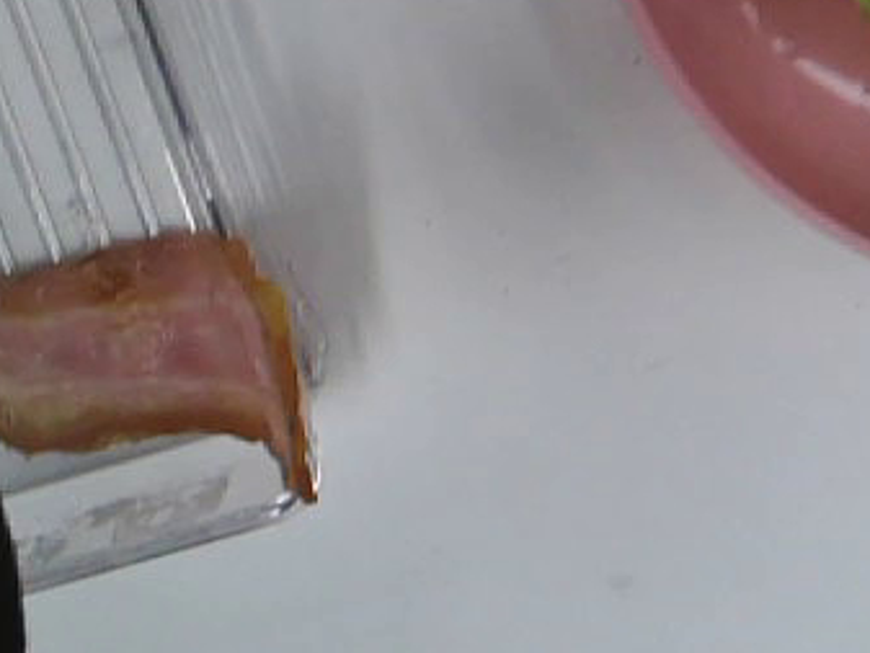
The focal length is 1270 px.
[request] If this photo were printed on thin paper and viewed from the back against a light, which side would the bacon at pixel [130, 349] be on, left or right?
[reply] Right.
[request] Swiping the bacon at pixel [130, 349] toward the gripper: left or right, from the camera's view?
[reply] Right.
